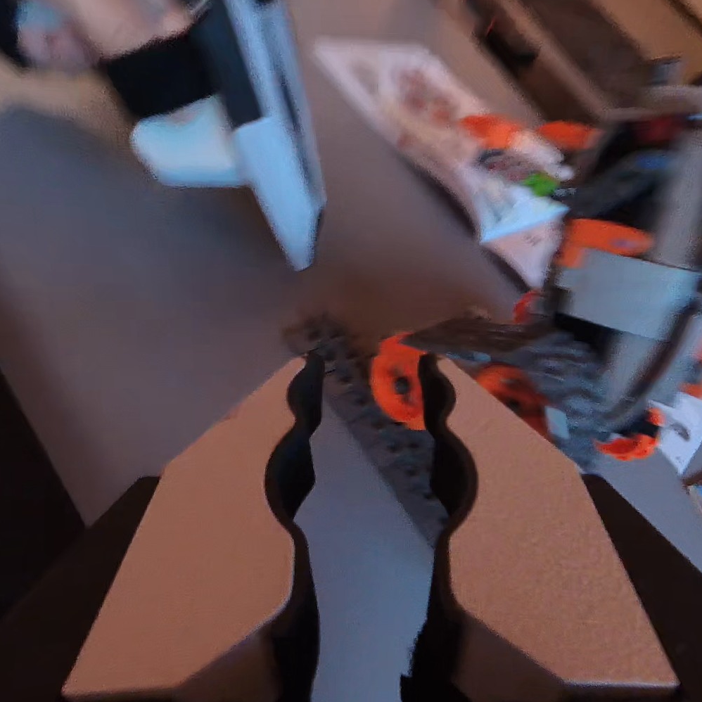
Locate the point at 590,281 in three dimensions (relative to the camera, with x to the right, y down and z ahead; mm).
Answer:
(82, -22, 191)

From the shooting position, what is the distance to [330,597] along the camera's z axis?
0.186m

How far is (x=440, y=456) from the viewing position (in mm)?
104

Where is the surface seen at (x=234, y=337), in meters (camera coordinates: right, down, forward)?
(-0.046, -0.003, 0.236)

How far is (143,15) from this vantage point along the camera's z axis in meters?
0.208

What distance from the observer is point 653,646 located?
62 millimetres

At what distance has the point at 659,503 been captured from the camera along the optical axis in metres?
0.292

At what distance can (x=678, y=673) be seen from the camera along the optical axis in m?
0.059

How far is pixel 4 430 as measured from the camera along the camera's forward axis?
16.2 cm

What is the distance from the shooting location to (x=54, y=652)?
0.066 metres

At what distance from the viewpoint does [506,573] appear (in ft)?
0.239

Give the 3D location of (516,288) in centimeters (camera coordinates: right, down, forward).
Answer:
(10.4, -3.6, 35.1)
